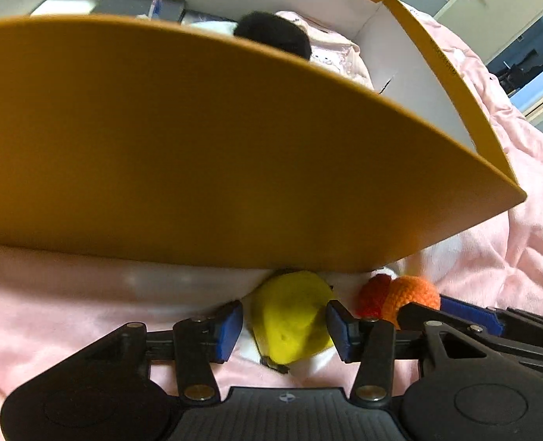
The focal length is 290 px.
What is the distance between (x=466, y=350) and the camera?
0.219ft

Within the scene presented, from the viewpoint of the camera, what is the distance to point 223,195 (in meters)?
0.08

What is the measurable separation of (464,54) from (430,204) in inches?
41.67

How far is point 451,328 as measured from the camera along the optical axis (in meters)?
0.08

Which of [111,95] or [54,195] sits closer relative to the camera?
[111,95]

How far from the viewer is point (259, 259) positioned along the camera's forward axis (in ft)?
0.46

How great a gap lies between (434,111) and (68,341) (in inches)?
9.18

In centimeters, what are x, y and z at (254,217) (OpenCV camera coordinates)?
(-0.6, -0.1, 9.9)

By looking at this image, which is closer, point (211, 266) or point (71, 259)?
point (71, 259)

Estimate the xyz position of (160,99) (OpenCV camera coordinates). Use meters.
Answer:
(-0.021, -0.023, 0.049)

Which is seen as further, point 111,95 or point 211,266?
point 211,266

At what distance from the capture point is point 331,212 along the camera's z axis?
0.324 feet

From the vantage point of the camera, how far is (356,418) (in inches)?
1.90

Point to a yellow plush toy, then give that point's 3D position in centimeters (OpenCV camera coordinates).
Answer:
(289, 321), at (0.8, 4.9, 13.5)

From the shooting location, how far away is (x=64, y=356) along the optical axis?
9.3cm

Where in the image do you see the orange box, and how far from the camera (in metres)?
[215,153], 0.066 metres

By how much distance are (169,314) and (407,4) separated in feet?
7.28

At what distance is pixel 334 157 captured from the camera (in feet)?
0.23

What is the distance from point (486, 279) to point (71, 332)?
0.839 feet
